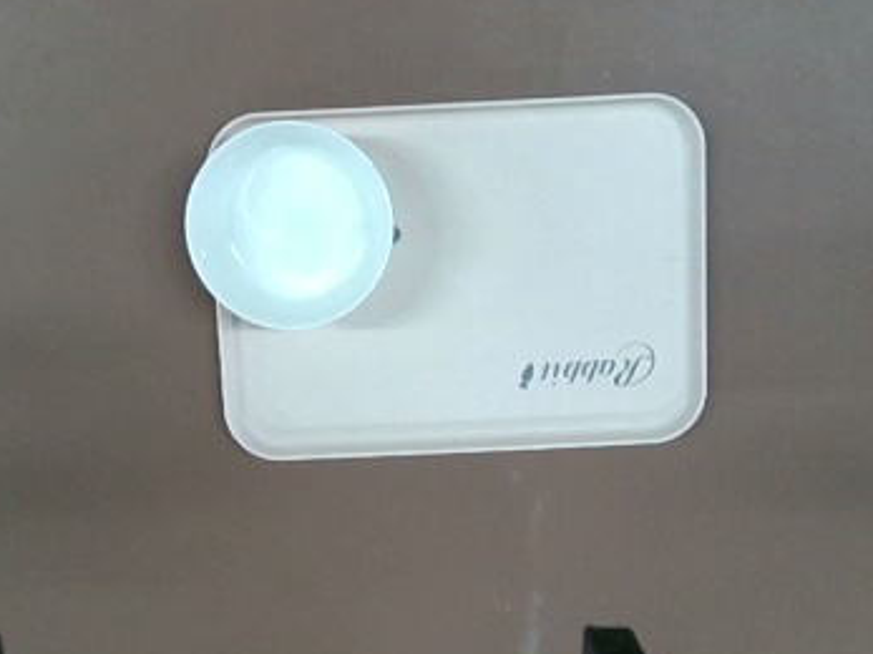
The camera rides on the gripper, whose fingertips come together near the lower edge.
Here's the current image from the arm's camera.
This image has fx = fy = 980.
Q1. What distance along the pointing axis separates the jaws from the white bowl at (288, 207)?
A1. 0.435 m.

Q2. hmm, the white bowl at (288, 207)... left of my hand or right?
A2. Left.

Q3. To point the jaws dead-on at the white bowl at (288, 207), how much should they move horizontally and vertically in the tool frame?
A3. 0.034 m to the left / 0.068 m up.

